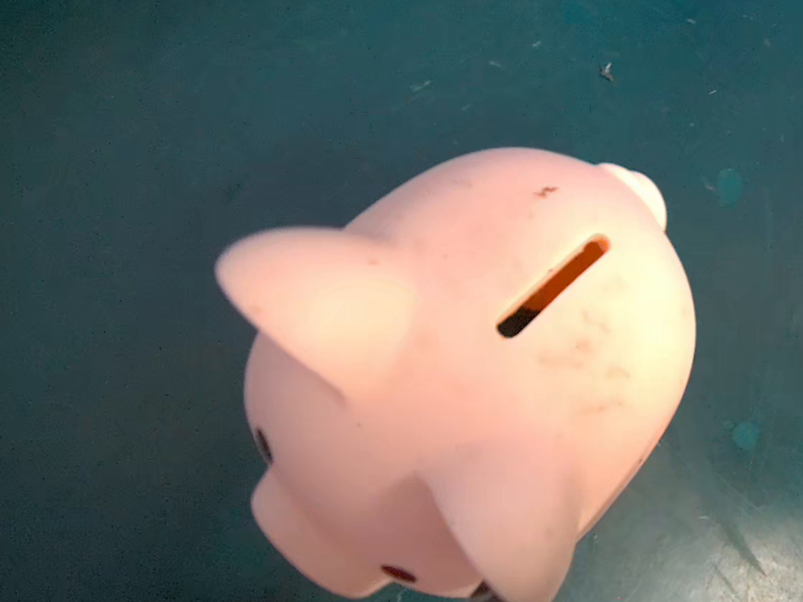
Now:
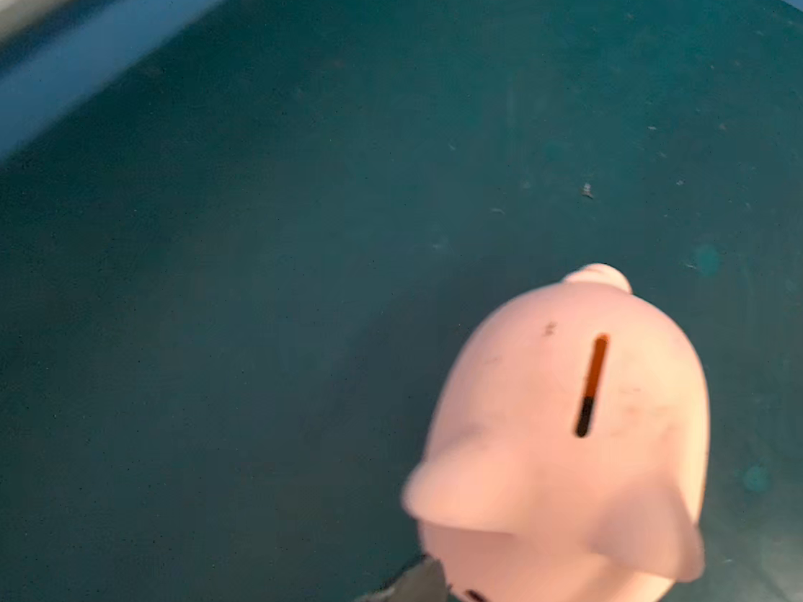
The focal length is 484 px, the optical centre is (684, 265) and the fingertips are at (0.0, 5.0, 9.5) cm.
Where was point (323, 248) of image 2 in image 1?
[271, 54]
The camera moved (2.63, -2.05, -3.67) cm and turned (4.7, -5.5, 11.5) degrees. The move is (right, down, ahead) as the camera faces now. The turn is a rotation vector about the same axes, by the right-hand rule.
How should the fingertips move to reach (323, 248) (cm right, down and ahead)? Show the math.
In image 1: (271, 54)
Lens distortion: small, but non-square pixels can throw off triangulation
Depth ≈ 23.3 cm
Right of the camera = (x - centre x) × depth / focal length = (323 - 684) × 23.3 / 484 = -17.4 cm
Down from the camera = (y - centre y) × depth / focal length = (248 - 265) × 23.3 / 484 = -0.8 cm
Offset = (right, down, depth) - fingertips = (-17.4, -0.8, 23.3) - (0.0, 5.0, 9.5) = (-17.4, -5.8, 13.8) cm
Between the fingers? no
